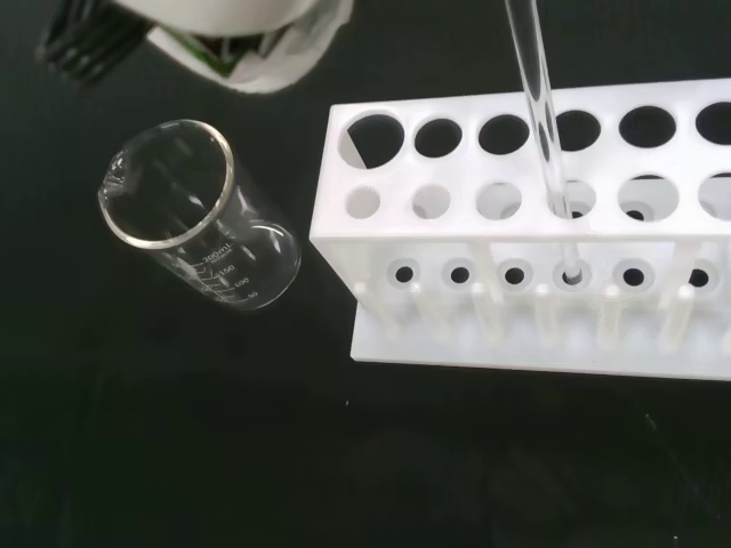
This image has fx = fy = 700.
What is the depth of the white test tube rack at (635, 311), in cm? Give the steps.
True size ~ 13.1 cm
Opposite edges: (520, 93), (520, 368)
Size in pixels = 368 - 93 = 275 px
Distance from the camera = focal length * true size / size in pixels = 700 * 13.1 / 275 = 33.3 cm
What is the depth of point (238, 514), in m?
0.354
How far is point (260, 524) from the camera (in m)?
0.349
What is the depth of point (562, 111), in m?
0.296
